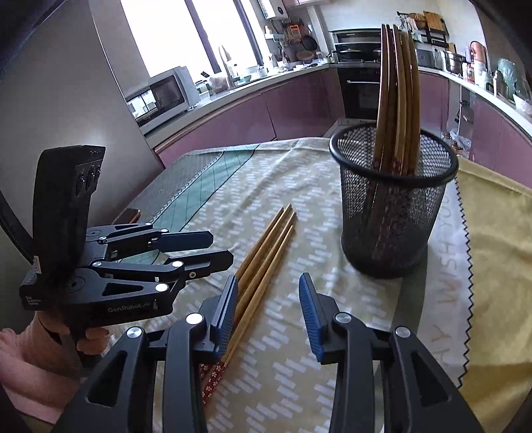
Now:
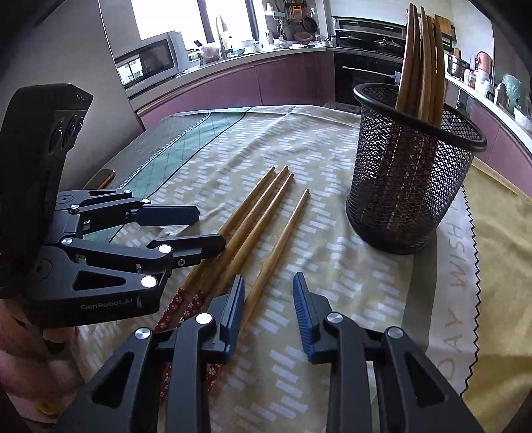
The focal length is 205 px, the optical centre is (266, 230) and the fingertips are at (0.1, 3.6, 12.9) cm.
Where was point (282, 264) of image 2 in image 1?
[285, 293]
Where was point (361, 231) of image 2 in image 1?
[352, 260]
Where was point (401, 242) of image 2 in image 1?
[389, 267]
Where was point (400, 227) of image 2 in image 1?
[384, 256]
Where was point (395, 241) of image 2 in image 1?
[384, 267]
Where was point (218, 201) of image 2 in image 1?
[233, 241]
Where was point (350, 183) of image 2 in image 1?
[342, 218]
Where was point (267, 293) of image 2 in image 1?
[271, 317]
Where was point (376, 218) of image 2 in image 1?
[363, 249]
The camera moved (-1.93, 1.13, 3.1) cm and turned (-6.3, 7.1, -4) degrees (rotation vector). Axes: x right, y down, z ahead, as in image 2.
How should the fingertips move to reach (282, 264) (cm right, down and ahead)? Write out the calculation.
Match in image 1: (285, 293)
Lens distortion: small
With the camera's turn undone = (285, 293) rotated by (6.3, -7.1, 4) degrees = (256, 269)
Shift in x = 256 − 282 = -26 px
Pixels from centre = 256 − 266 = -10 px
Depth = (focal length × move right − pixels from centre × move ahead) / shift = (205 × (-1.93) − (-10) × 3.1) / (-26) = (-395.65 − (-31)) / (-26) = -364.65 / (-26) = 14.0 cm
Right of the camera = (x − centre x) × depth / focal length = (282 − 266) × 14.0 / 205 = 1.1 cm
Down from the camera = (y − centre y) × depth / focal length = (264 − 230) × 14.0 / 205 = 2.3 cm
From the fingertips = (right, down, depth) − fingertips = (1.1, 2.3, 14.0) − (0.1, 3.6, 12.9) = (1.0, -1.3, 1.1) cm
Would the fingertips close on that exact spot? maybe
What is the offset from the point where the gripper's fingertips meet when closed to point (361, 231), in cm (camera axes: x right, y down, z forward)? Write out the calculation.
Match in image 1: (352, 260)
Lens distortion: small
With the camera's turn undone = (352, 260) rotated by (6.3, -7.1, 4) degrees = (321, 241)
Shift in x = 321 − 361 = -40 px
Pixels from centre = 321 − 266 = 55 px
Depth = (focal length × move right − pixels from centre × move ahead) / shift = (205 × (-1.93) − 55 × 3.1) / (-40) = (-395.65 − 170.5) / (-40) = -566.15 / (-40) = 14.2 cm
Right of the camera ≈ 7.1 cm
Down from the camera ≈ 0.1 cm
From the fingertips = (right, down, depth) − fingertips = (7.1, 0.1, 14.2) − (0.1, 3.6, 12.9) = (7.0, -3.5, 1.3) cm
Would the fingertips close on that exact spot? no
